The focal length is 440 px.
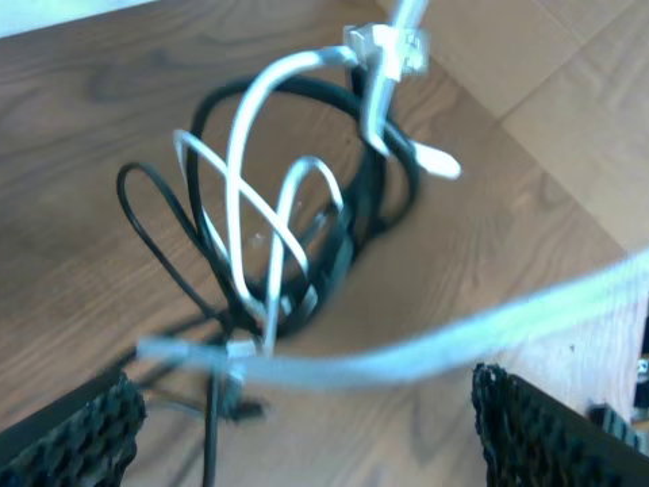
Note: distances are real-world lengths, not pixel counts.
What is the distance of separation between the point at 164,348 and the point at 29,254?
0.420ft

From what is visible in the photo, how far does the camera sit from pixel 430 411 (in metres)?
0.440

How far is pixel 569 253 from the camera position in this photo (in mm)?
696

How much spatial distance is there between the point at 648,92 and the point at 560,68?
12.7 centimetres

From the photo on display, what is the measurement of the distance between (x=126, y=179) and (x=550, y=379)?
21.05 inches

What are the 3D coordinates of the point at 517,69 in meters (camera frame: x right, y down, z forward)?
(0.319, -0.289, 0.732)

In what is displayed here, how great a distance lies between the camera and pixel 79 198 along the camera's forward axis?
377mm

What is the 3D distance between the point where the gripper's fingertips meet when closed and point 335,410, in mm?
321

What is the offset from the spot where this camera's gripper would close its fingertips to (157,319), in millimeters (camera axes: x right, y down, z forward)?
(-135, 29, 264)

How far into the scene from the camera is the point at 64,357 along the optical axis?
1.036ft

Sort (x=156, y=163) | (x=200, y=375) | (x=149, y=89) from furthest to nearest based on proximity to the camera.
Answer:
(x=149, y=89), (x=156, y=163), (x=200, y=375)

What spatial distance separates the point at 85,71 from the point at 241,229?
0.754 ft

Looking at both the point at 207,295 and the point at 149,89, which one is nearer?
the point at 207,295

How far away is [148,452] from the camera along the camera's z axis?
0.313 m

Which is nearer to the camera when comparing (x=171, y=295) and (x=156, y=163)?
(x=171, y=295)

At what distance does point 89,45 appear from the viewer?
45.9 cm

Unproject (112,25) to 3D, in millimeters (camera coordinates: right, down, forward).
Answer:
(-240, -247, 487)

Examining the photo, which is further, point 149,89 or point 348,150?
point 348,150

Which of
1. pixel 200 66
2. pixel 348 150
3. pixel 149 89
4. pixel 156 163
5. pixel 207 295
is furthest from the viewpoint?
pixel 348 150

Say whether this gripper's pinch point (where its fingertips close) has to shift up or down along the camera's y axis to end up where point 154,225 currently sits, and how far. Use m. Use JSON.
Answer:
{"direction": "up", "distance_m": 0.051}

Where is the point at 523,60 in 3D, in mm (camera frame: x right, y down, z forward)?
(325, -300, 720)

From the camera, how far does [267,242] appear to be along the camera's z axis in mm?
445

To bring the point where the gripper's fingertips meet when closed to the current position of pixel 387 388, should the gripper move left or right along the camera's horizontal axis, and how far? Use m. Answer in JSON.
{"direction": "right", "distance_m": 0.064}

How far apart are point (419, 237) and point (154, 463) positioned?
1.248 ft

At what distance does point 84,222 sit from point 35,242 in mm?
40

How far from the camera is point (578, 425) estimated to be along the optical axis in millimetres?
72

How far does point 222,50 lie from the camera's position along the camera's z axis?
1.807 ft
